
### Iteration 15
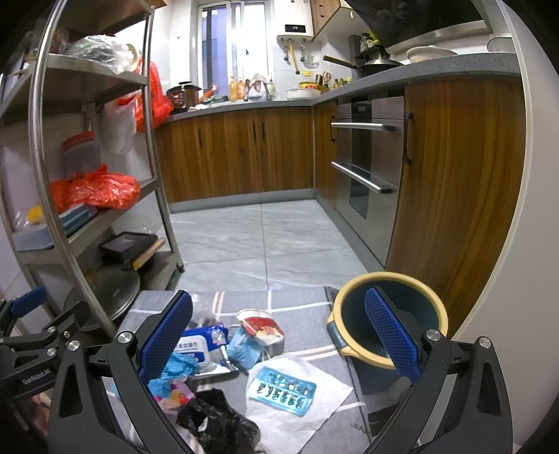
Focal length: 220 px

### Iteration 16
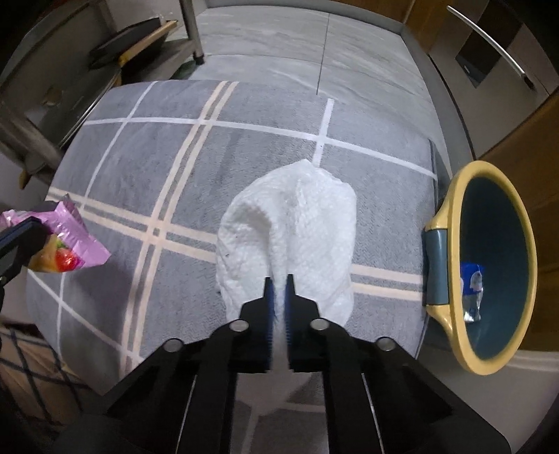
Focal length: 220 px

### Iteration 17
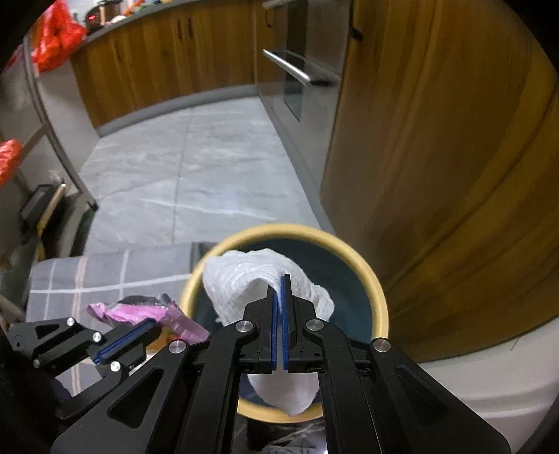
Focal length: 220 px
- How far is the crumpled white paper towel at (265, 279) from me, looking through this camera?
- around 121 mm
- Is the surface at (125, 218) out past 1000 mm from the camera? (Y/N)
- N
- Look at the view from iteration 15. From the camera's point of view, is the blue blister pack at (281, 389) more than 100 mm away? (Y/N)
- Y
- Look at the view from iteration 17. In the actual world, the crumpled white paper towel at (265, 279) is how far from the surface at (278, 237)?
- around 184 mm
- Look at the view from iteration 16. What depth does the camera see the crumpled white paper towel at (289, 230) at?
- around 135 mm
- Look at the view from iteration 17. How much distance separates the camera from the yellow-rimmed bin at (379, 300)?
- around 242 mm
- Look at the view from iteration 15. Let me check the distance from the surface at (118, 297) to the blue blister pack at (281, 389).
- around 513 mm
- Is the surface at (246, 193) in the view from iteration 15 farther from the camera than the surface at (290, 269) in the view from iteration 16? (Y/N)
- Y
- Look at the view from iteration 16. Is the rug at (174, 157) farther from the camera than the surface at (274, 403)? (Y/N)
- Y
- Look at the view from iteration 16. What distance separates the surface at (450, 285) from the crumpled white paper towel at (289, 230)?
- around 141 mm
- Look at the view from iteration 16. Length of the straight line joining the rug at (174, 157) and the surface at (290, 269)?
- around 158 mm
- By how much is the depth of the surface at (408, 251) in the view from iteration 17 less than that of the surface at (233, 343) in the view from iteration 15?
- 90 mm
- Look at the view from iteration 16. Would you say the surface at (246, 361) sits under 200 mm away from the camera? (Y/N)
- Y
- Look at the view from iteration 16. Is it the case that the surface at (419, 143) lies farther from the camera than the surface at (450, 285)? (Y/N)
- Y
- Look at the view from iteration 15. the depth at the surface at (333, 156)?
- around 1140 mm
